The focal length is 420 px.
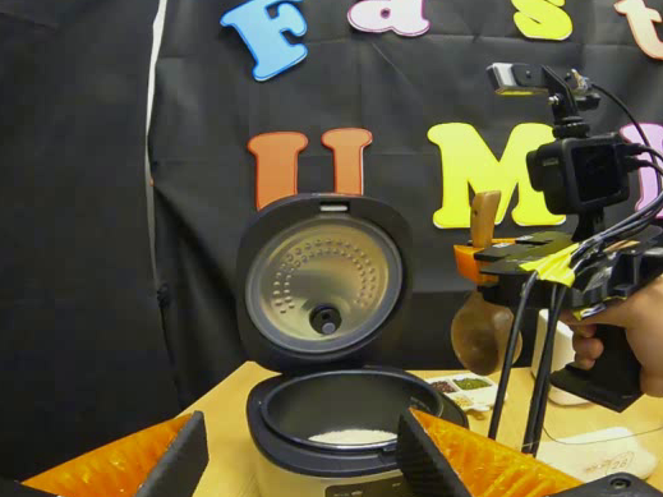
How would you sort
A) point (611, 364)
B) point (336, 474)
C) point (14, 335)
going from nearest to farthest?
point (611, 364), point (336, 474), point (14, 335)

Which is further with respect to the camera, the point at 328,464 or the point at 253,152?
the point at 253,152

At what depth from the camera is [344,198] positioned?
0.44 m

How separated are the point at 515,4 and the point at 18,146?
4.455ft

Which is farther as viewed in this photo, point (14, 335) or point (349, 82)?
point (349, 82)

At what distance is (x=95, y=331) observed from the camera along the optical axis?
846 mm

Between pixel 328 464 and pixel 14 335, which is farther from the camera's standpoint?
pixel 14 335

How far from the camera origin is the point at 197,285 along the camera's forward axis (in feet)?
3.38

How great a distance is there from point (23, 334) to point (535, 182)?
3.124 ft

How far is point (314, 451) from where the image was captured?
0.33m

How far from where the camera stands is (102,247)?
876 mm

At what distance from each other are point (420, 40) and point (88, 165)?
93.1 centimetres

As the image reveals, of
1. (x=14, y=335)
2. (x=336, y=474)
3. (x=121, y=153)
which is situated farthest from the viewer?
(x=121, y=153)

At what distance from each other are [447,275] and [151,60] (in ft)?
3.54

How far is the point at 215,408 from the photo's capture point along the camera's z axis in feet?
2.20

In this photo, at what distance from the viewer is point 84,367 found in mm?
810

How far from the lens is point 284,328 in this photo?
48.5 cm

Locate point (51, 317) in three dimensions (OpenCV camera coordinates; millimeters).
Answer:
(-626, 180, 748)

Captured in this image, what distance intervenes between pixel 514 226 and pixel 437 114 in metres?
0.38

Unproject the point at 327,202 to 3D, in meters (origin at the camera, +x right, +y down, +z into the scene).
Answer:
(-0.004, -0.057, 0.441)

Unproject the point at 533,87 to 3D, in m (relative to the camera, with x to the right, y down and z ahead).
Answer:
(0.167, -0.148, 0.281)

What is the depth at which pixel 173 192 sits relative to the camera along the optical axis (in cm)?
100.3

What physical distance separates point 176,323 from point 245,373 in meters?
0.31
